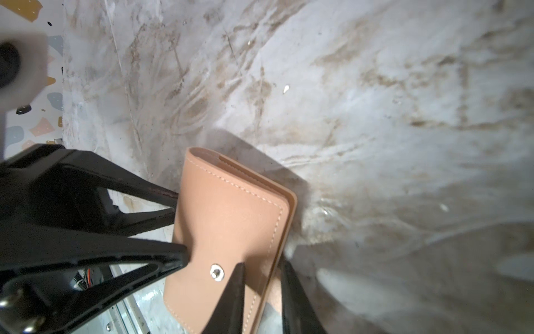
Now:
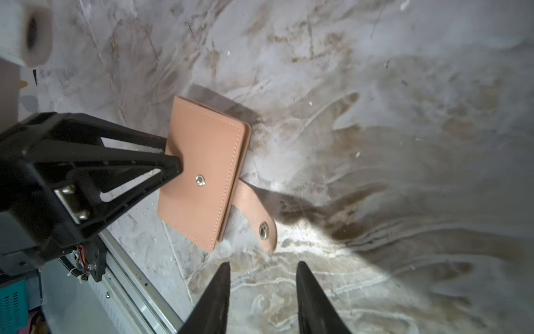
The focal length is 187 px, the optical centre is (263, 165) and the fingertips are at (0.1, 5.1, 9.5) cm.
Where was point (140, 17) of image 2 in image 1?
[166, 23]
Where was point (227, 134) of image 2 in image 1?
[261, 214]
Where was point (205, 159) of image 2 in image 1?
[226, 243]
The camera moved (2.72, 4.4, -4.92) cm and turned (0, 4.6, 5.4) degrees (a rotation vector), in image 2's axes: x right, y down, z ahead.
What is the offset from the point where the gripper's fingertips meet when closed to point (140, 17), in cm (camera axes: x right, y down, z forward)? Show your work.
In image 1: (166, 23)
Lens distortion: small, but non-square pixels can throw off triangulation
Depth ≈ 19.5 cm
Right of the camera ≈ -12.9 cm
Down from the camera ≈ -14.4 cm
Offset = (right, down, depth) − fingertips = (-12.9, -14.4, 19.5) − (0.1, 5.1, 9.5) = (-13.0, -19.5, 10.0) cm
Between the fingers? no
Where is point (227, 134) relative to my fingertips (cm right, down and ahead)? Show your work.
In image 1: (261, 214)
Lens distortion: small
With the camera's turn undone = (261, 214) rotated by (0, -4.6, -5.4) degrees = (251, 215)
Disparity in y = 215 − 134 = 81 px
Pixels from centre = 215 − 165 = 50 px
Depth = (focal length × move down − pixels from centre × move ahead) / disparity = (187 × 4.4 − 50 × (-4.92)) / 81 = (822.8 − (-246)) / 81 = 1068.8 / 81 = 13.2 cm
Right of the camera = (x − centre x) × depth / focal length = (227 − 263) × 13.2 / 187 = -2.5 cm
Down from the camera = (y − centre y) × depth / focal length = (134 − 165) × 13.2 / 187 = -2.2 cm
Offset = (right, down, depth) − fingertips = (-2.5, -2.2, 13.2) − (0.1, 5.1, 9.5) = (-2.6, -7.3, 3.7) cm
Between the fingers? no
